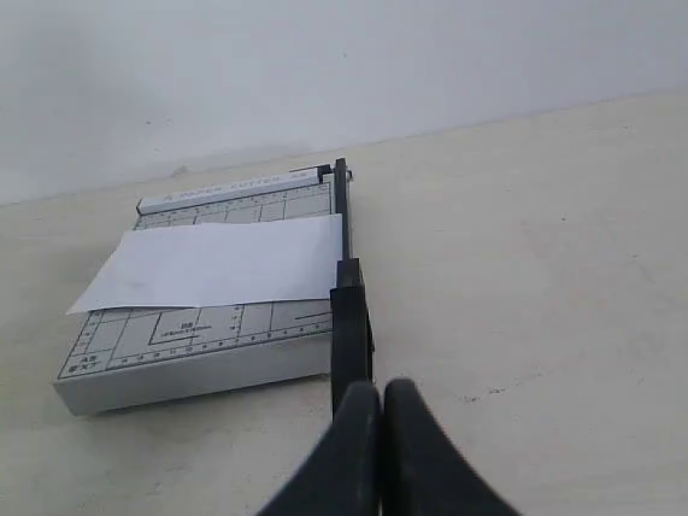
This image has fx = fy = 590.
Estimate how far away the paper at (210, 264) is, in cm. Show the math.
True span ≈ 18.9 cm
Edges: (99, 272), (340, 256)
Span in the image = √((340 − 99)² + (272 − 256)²) = 242 px
Depth = focal length × true span ÷ span in the image = 590 × 18.9 ÷ 242 = 46.1 cm
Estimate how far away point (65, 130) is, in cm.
63.8
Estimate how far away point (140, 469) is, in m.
0.342
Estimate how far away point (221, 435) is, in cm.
35.3
